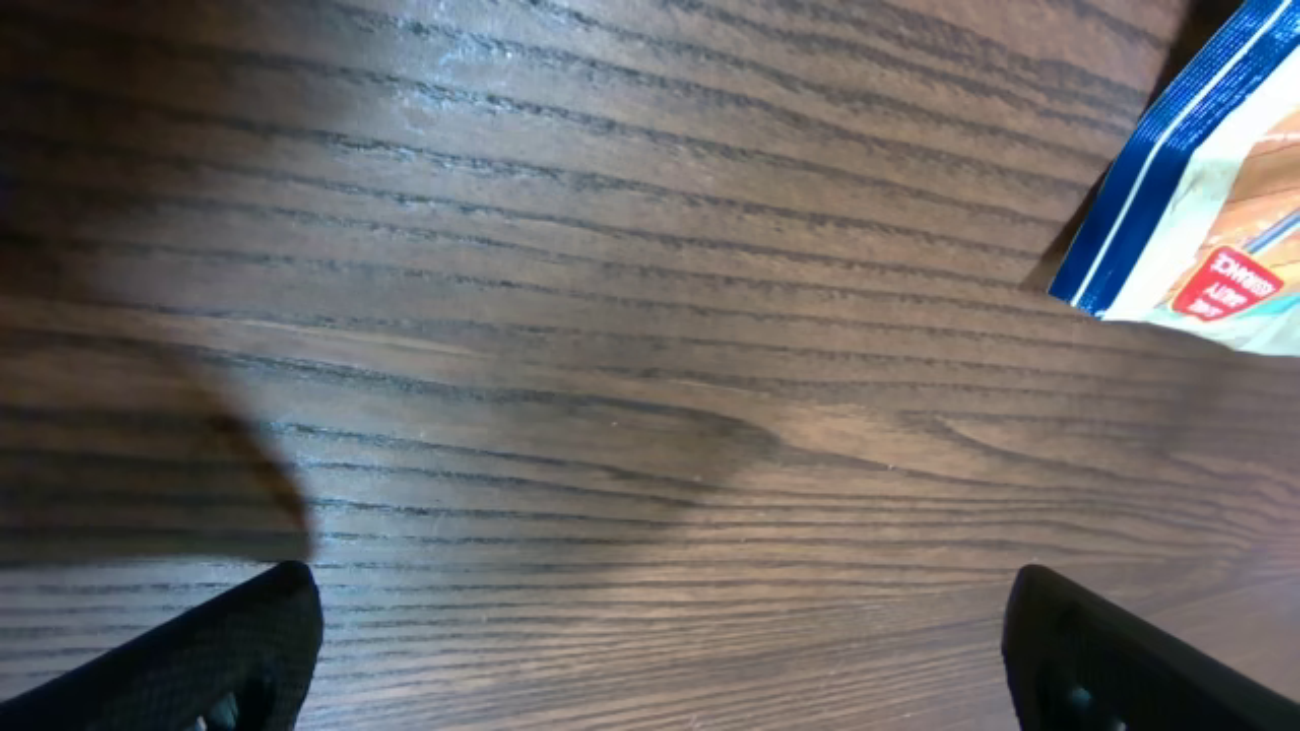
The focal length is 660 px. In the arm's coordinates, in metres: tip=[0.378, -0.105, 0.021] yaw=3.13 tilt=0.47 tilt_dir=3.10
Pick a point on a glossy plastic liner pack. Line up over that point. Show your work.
Glossy plastic liner pack: pixel (1185, 250)
Spot straight below the gripper: (576, 491)
Error right in the image ≈ 0.143 m
Error up in the image ≈ 0.031 m
Image right, in the arm's axes = (cos(yaw), sin(yaw)) = (cos(3.13), sin(3.13)) = (-1.000, 0.012)
Image up, in the arm's axes = (-sin(yaw), cos(yaw)) = (-0.012, -1.000)
Move = error right × image right + error up × image up = 0.143 × (-1.000, 0.012) + 0.031 × (-0.012, -1.000) = (-0.143, -0.029) m
New position = tip + move = (0.378, -0.105) + (-0.143, -0.029) = (0.235, -0.134) m
Distance to move = √((-0.143)² + (-0.029)²) = 0.146 m
Lined up to begin with (within 0.02 m)? 0.146 ≥ 0.02, so no
